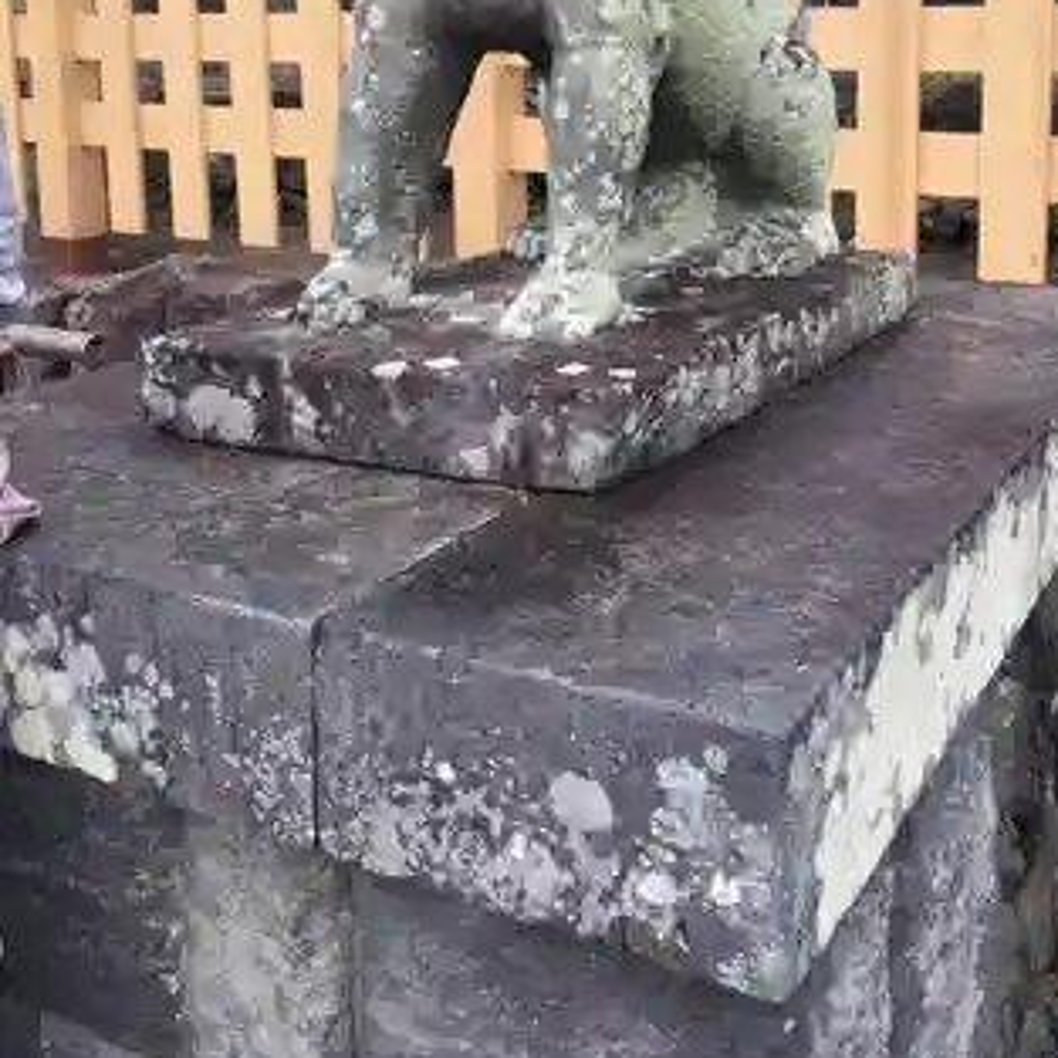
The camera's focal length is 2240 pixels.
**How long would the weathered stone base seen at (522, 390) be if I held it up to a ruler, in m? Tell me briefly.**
That's around 0.71 m.

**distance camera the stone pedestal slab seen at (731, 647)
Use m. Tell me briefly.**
I'd say 1.77 m.

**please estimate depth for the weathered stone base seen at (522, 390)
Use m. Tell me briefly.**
1.99 m or so.

